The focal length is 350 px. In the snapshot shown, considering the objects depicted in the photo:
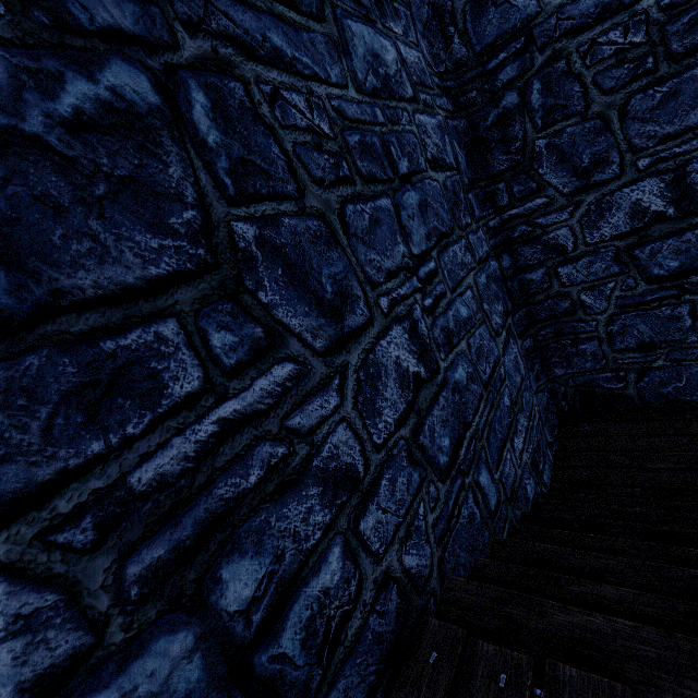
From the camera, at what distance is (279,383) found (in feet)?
5.10

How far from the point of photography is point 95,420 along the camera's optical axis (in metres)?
1.02

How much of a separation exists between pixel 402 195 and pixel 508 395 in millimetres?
2530

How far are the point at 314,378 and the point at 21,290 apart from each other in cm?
110

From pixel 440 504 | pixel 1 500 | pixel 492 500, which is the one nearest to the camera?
pixel 1 500

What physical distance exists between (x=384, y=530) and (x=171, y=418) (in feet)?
4.37

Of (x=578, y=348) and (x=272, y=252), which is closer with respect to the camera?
(x=272, y=252)

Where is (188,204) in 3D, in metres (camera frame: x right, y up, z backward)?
(-0.63, 0.57, -1.37)

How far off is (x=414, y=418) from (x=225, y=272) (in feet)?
5.08

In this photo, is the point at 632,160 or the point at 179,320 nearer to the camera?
the point at 179,320

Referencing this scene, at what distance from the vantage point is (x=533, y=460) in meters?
4.29

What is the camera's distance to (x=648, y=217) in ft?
12.9

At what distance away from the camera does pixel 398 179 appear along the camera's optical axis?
2.79 meters

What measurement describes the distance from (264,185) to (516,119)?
3957 mm

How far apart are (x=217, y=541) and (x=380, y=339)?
1392 millimetres

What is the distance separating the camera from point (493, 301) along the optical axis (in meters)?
4.14

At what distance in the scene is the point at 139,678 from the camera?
998 mm

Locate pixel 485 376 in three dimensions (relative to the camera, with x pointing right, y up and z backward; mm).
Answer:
(1382, -281, -3523)

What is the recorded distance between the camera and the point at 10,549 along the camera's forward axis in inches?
33.5

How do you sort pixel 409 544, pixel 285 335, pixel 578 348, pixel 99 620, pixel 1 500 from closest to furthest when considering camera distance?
pixel 1 500
pixel 99 620
pixel 285 335
pixel 409 544
pixel 578 348

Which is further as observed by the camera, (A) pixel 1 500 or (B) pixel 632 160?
(B) pixel 632 160

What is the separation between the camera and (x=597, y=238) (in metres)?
4.24

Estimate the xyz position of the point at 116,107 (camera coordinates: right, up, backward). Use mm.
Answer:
(-814, 845, -1221)
